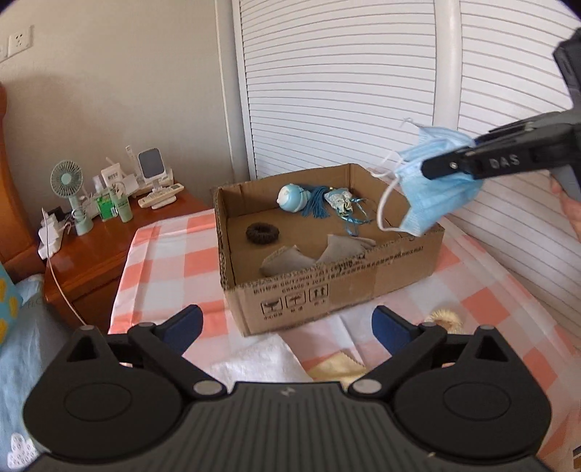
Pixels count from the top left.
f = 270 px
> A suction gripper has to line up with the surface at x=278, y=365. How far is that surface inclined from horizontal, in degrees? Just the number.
7
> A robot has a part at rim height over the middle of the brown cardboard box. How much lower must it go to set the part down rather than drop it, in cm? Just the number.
6.3
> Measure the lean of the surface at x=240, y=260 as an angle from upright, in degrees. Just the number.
87
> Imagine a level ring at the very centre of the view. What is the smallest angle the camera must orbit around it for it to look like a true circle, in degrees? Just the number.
56
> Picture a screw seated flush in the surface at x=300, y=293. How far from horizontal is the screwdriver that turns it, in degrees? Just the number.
0
